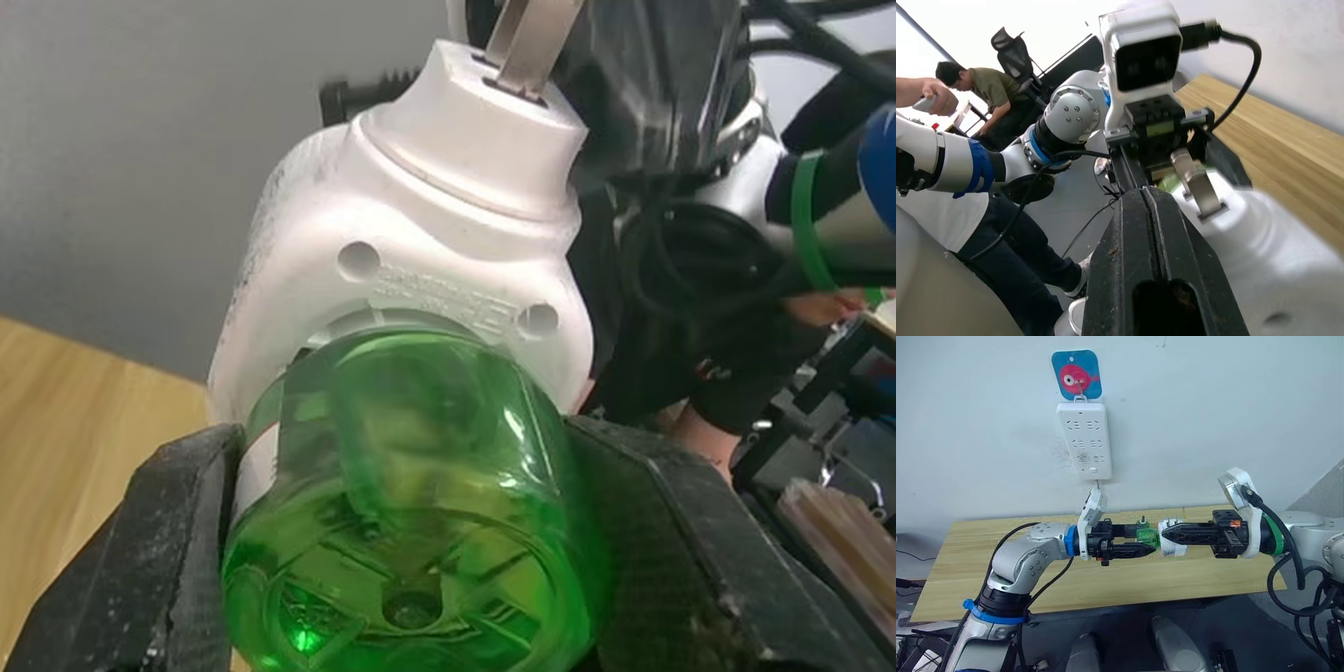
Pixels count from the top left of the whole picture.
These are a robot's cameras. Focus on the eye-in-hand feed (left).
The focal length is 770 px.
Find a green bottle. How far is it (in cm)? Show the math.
Pixel: (410, 545)
Edges: (226, 547), (583, 502)
Span in pixels = √((583 − 226)² + (547 − 502)²) = 360 px
Real span ≈ 3.7 cm
Depth = focal length × real span / span in pixels = 770 × 3.7 / 360 = 7.9 cm
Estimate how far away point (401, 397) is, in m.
0.083
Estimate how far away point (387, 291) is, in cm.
10.0
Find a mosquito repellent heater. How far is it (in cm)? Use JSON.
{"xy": [397, 255], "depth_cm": 9.8}
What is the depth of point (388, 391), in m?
0.084
